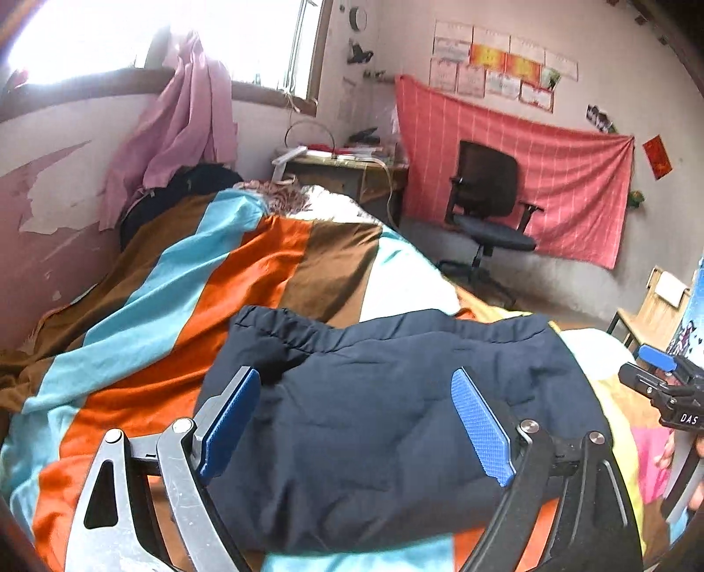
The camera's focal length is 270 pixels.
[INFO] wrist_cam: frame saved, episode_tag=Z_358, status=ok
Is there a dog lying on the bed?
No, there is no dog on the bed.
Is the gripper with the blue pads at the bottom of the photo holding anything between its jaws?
No, its jaws are open with nothing gripped between them, above a dark piece of fabric on the bed.
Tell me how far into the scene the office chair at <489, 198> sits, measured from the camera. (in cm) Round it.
149
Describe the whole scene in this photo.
This is a bedroom seen from above a bed with colorful striped bedding and a dark piece of fabric or clothing laid on it. Behind the bed are a bright window with a pink curtain, a cluttered desk, and a black chair in front of a red cloth hung on the wall. Papers are stuck to the wall above the cloth, and part of another gripper shows at the right edge.
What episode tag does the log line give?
Z_358
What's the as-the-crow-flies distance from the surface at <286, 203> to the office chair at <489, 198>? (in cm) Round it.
132
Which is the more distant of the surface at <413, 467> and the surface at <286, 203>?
surface at <286, 203>
